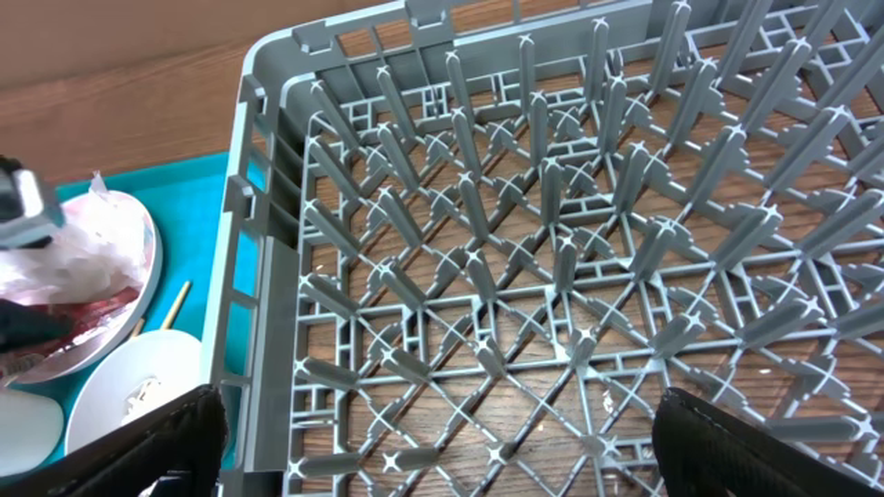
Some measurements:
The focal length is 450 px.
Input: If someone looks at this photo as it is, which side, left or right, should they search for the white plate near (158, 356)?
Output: Left.
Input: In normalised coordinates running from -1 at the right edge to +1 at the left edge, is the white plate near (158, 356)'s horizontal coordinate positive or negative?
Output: Positive.
